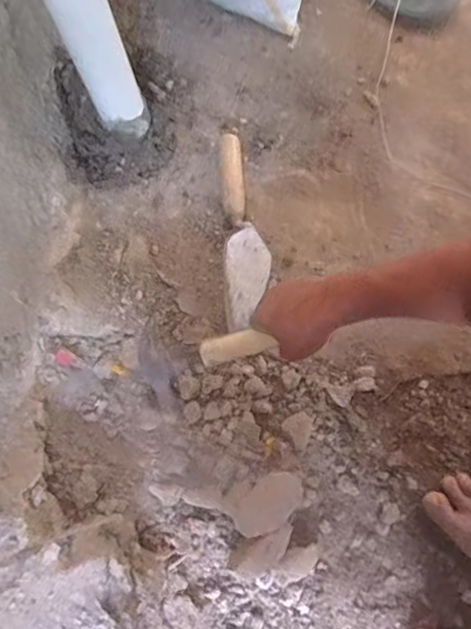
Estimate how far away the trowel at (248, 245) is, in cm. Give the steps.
Endpoints: (234, 134), (242, 330)
Actual size: about 26.8 cm
Size in pixels = sqrt((242 - 234)^2 + (330 - 134)^2) = 196 px
Focal length: about 490 px
Distance from the camera = focal length * actual size / size in pixels = 490 * 26.8 / 196 = 67.0 cm
